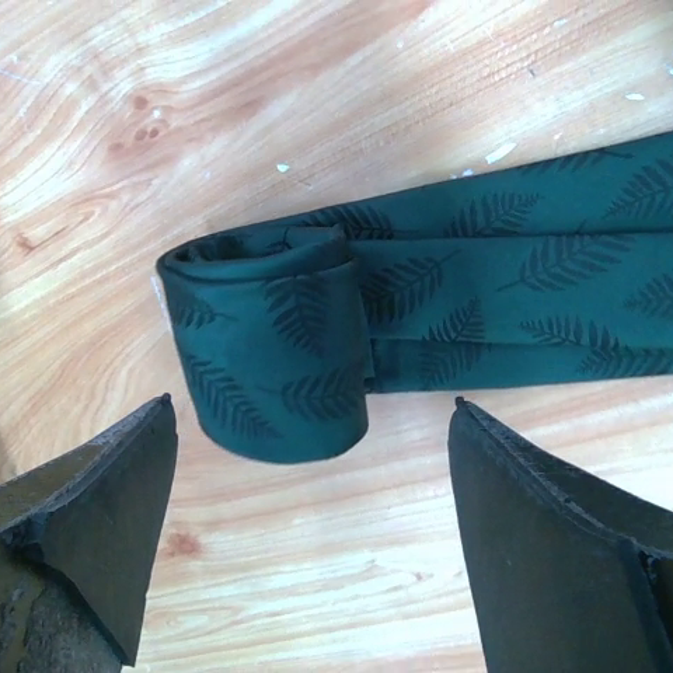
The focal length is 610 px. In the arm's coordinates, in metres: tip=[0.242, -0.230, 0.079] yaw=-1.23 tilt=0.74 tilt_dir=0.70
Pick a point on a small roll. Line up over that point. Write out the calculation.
Small roll: pixel (274, 351)
Where the gripper would land: (335, 390)
Error right in the picture ≈ -0.015 m
Error up in the picture ≈ 0.012 m
Picture right, in the arm's axes = (cos(yaw), sin(yaw)) = (cos(-1.23), sin(-1.23)) = (0.334, -0.942)
Picture up, in the arm's axes = (-sin(yaw), cos(yaw)) = (0.942, 0.334)
Move = error right * picture right + error up * picture up = -0.015 * (0.334, -0.942) + 0.012 * (0.942, 0.334) = (0.006, 0.018) m
Goal = tip + move = (0.242, -0.230) + (0.006, 0.018) = (0.248, -0.212) m
Length of the move = sqrt(0.006^2 + 0.018^2) = 0.019 m
Lined up to begin with (within 0.02 m)? 0.019 < 0.02, so yes
